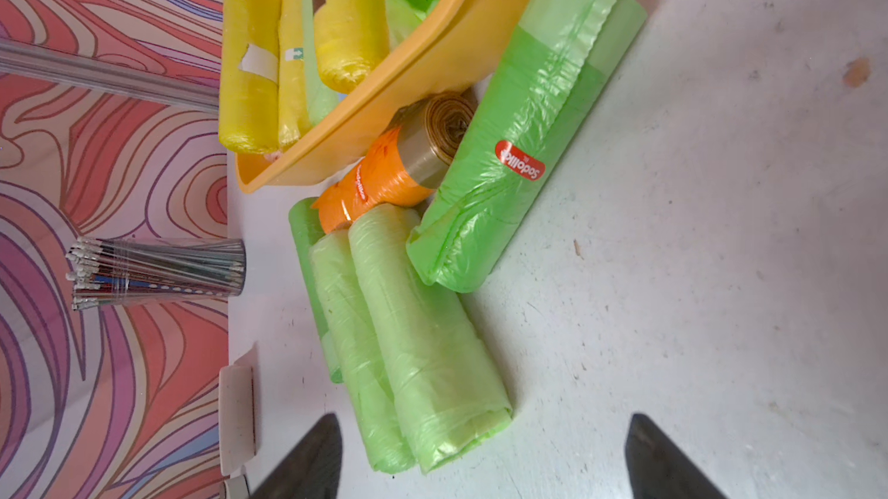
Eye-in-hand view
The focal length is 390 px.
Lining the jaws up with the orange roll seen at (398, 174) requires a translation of 5 cm to the left and 0 cm up.
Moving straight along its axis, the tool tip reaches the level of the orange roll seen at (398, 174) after 16 cm.
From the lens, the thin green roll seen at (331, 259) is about 27 cm away.
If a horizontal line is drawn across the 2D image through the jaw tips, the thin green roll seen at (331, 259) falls above it.
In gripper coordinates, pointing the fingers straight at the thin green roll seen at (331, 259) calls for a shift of 11 cm to the left and 6 cm down.
